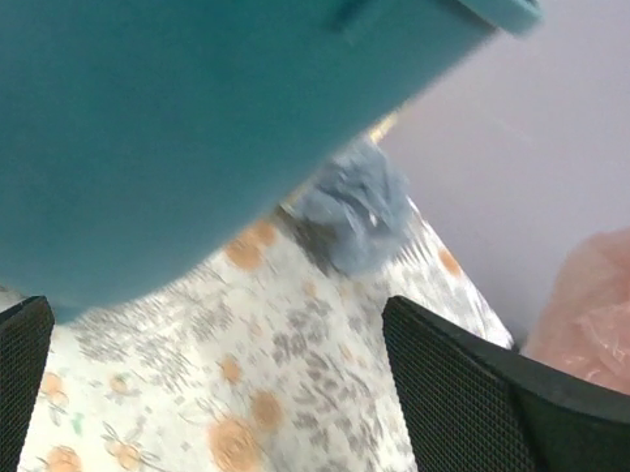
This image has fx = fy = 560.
The nearer to the camera, of the surface at column 29, row 321 and the surface at column 371, row 140, is the surface at column 29, row 321.
From the viewpoint of this photo, the surface at column 271, row 376 is 412 mm away.
Between the surface at column 431, row 331 and the surface at column 560, row 432, the greater distance from the camera belongs to the surface at column 431, row 331.
The distance between the lens and the surface at column 547, row 67 is 750 mm.
From where the picture was taken, the surface at column 423, row 278 is about 674 mm away.
